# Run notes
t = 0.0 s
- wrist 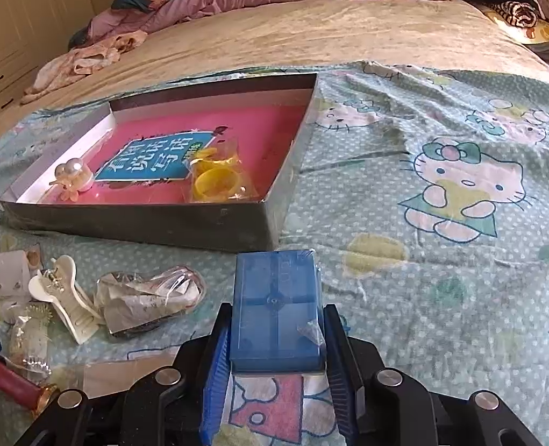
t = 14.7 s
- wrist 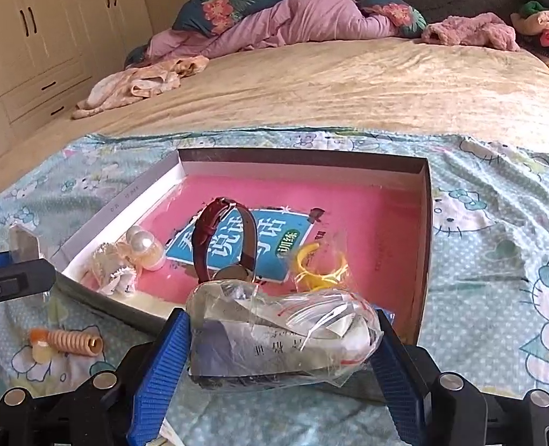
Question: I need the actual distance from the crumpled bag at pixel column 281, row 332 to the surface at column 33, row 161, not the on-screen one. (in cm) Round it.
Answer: 92 cm

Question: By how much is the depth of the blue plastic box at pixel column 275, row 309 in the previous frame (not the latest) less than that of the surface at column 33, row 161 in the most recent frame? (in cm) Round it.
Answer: 61 cm

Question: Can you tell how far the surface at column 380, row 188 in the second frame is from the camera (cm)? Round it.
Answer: 32 cm

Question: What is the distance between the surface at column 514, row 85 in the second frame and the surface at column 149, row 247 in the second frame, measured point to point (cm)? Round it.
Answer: 85 cm

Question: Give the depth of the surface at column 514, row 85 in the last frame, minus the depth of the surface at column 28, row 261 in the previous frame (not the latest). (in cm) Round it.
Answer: 37 cm

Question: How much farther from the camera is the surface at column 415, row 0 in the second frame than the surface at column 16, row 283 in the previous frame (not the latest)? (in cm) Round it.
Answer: 120 cm

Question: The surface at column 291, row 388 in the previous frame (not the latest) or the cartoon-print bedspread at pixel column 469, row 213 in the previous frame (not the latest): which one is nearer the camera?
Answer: The surface at column 291, row 388 in the previous frame (not the latest)

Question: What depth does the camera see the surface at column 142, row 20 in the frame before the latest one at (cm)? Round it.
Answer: 127 cm

